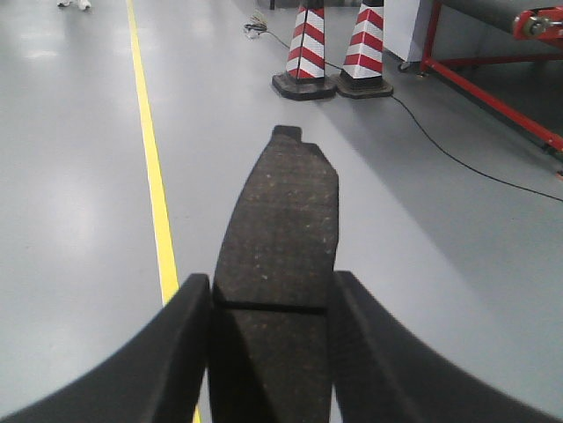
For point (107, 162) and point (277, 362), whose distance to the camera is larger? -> It would be point (107, 162).
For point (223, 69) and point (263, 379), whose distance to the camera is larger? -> It would be point (223, 69).
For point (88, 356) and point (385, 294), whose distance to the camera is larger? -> It would be point (385, 294).
